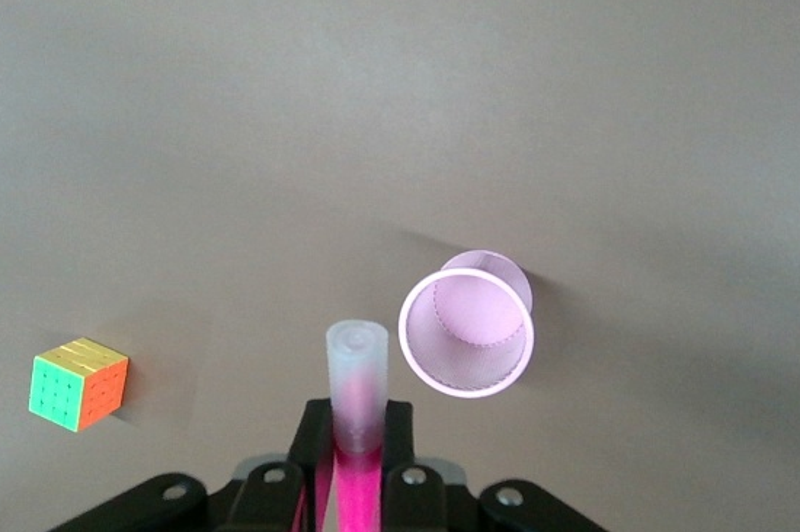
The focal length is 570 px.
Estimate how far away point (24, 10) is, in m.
0.543
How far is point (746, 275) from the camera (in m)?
0.410
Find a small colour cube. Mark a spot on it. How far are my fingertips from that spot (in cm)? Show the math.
Where the fingertips would meet: at (356, 457), depth ≈ 16.4 cm
Small colour cube: at (77, 385), depth ≈ 52.3 cm
Ahead = object depth - fingertip depth = 52.3 - 16.4 = 35.9 cm
Right of the fingertips ≈ -28.4 cm
Down from the fingertips ≈ 7.0 cm
Total distance = √(ahead² + right² + down²) = √(35.9² + (-28.4)² + 7.0²) = 46.3 cm
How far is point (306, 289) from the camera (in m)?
0.509
